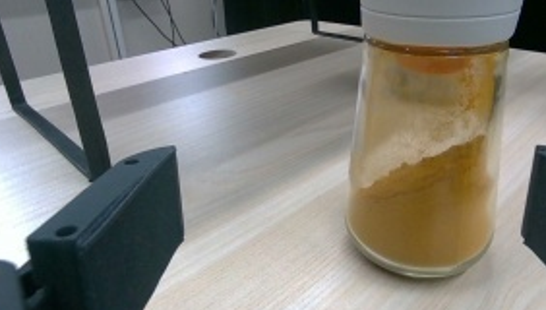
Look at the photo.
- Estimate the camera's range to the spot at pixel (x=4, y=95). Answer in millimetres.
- about 510 millimetres
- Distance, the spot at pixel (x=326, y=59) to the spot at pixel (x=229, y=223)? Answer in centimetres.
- about 42.0 centimetres
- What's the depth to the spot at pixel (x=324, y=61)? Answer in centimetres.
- about 60.7 centimetres
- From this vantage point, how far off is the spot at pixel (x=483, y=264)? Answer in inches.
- about 7.9 inches
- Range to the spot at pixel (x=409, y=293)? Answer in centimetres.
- about 19.1 centimetres
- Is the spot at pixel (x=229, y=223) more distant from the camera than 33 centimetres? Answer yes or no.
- no
